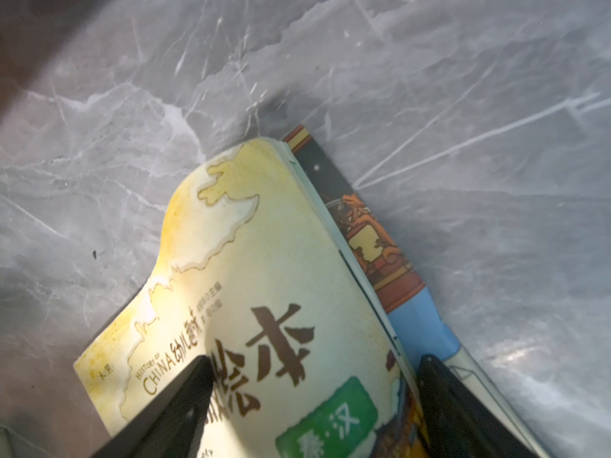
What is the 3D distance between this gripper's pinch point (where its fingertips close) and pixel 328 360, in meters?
0.02

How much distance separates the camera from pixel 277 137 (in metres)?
0.12

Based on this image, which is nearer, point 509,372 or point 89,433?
point 509,372

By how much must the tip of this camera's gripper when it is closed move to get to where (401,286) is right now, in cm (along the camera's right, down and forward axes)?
(3.5, -2.7, 0.6)

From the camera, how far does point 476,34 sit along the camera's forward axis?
9.4cm

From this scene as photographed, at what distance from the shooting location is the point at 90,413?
0.17 metres

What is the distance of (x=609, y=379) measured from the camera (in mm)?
89

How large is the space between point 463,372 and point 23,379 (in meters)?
0.28

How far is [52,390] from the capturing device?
18.5cm

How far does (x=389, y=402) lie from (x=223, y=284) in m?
0.07

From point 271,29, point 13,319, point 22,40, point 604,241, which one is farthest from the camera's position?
point 13,319

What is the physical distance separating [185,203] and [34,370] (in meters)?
0.20

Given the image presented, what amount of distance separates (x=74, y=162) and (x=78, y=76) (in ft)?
0.16

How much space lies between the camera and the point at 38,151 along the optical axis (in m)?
0.17

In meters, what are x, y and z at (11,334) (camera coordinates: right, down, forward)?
(-0.212, 0.071, 0.195)

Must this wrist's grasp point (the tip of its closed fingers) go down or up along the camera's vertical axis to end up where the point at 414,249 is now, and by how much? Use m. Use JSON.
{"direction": "up", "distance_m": 0.041}

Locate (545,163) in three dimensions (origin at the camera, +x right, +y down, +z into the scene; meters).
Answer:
(0.088, -0.022, 0.090)

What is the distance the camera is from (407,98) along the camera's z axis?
0.337ft

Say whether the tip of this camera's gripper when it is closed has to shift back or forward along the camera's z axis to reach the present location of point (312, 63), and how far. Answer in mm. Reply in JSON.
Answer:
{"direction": "forward", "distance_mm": 18}

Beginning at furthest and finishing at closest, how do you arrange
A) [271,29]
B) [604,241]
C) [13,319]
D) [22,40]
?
1. [13,319]
2. [22,40]
3. [271,29]
4. [604,241]

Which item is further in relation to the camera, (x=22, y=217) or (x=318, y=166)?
(x=22, y=217)

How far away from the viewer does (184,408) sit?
0.258ft

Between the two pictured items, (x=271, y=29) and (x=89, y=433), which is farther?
(x=89, y=433)

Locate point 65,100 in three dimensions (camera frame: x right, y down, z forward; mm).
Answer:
(-148, -74, 163)

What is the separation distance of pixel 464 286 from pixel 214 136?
5.19 inches

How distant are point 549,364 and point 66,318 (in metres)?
0.26

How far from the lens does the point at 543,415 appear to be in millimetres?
96
